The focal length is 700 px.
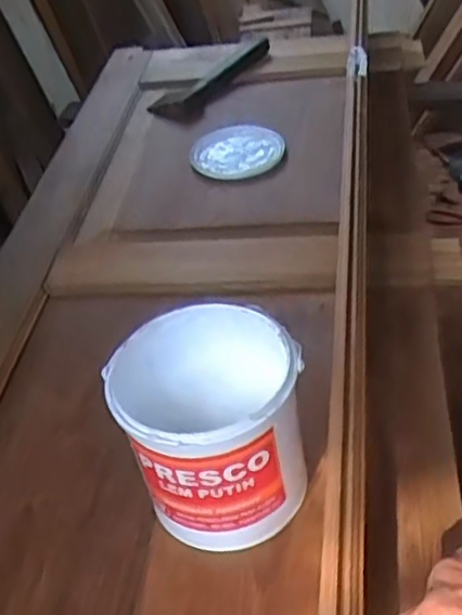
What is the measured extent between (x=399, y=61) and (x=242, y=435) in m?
1.127

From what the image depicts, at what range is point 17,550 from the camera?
75.5 cm

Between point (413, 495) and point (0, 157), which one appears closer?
point (413, 495)

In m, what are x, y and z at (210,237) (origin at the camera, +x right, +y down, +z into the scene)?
(-0.031, -0.108, 1.104)

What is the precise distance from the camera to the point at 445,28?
2517mm

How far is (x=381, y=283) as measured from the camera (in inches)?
39.82

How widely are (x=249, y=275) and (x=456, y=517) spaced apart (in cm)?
48.3

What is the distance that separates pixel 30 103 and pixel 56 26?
0.189m

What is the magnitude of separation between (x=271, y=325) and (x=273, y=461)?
133 mm

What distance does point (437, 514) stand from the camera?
712mm

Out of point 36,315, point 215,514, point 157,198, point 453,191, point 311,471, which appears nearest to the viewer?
point 215,514

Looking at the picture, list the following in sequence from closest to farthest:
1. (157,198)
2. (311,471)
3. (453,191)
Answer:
1. (311,471)
2. (157,198)
3. (453,191)

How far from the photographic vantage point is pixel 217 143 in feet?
4.294

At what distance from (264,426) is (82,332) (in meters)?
0.451

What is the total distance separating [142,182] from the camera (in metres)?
1.227

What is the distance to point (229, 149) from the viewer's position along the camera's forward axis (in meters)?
1.284

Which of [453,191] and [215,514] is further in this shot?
[453,191]

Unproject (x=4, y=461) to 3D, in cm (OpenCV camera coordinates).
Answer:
(-26.7, 18.3, 83.3)

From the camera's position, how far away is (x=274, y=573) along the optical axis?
68.8cm

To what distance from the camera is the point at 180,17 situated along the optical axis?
193.8 centimetres

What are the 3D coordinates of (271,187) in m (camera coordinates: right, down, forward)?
(0.071, -0.205, 1.215)

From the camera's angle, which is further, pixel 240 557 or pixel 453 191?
pixel 453 191

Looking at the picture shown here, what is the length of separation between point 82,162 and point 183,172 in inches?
7.19
